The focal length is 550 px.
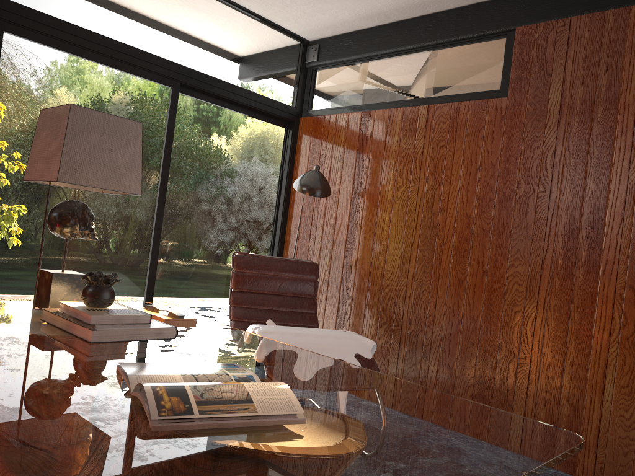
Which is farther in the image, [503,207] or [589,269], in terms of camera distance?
[503,207]

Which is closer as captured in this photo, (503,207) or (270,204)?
(503,207)

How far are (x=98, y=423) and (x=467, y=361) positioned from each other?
8.47 feet

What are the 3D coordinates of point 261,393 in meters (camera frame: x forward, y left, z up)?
(1.11, 0.11, -0.31)

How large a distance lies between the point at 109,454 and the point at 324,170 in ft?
11.1

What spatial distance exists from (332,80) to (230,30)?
84 cm

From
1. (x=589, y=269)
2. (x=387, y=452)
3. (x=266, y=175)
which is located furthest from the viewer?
(x=266, y=175)

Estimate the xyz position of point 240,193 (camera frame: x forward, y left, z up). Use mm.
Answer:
(4030, 561, 329)

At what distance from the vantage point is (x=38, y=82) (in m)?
2.92

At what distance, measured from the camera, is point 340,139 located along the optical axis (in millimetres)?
4007

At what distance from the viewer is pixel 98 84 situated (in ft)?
10.4

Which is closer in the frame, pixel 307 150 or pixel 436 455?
pixel 436 455

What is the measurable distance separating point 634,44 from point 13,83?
315 centimetres

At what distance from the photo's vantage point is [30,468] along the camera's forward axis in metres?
0.75

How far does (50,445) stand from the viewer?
0.83 m

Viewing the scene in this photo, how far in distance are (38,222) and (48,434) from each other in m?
2.40

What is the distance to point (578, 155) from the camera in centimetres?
287

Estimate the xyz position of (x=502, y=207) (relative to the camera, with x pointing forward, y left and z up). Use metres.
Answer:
(3.12, -1.05, 0.17)

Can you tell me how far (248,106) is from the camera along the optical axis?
3956mm

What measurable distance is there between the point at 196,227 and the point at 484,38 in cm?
221

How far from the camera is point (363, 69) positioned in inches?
156

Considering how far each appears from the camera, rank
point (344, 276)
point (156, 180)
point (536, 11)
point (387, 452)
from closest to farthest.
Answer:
point (387, 452) → point (536, 11) → point (156, 180) → point (344, 276)

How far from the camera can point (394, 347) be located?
3528mm
